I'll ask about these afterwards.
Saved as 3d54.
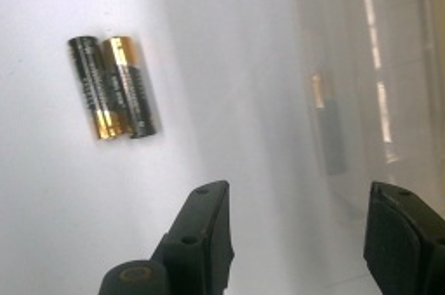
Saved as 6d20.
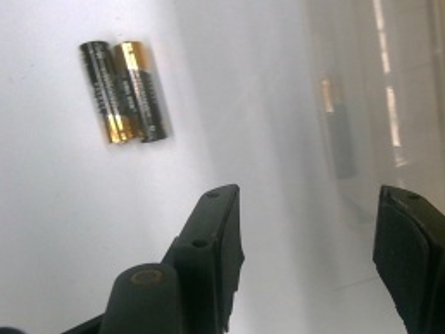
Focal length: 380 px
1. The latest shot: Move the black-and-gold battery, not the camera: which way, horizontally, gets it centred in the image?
right
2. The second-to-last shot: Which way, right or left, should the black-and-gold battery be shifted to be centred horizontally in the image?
right
